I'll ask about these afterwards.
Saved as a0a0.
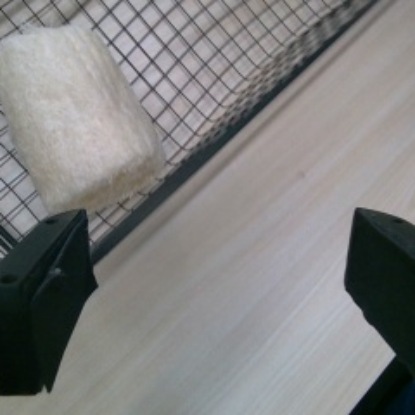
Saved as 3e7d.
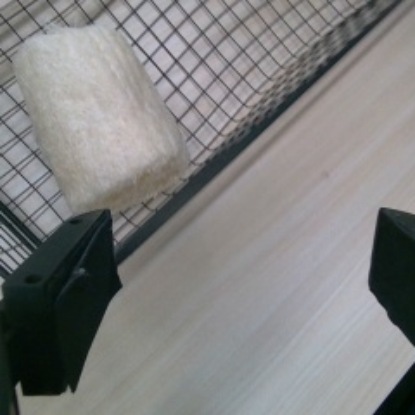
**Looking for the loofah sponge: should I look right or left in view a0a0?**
left

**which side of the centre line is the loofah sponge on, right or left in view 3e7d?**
left

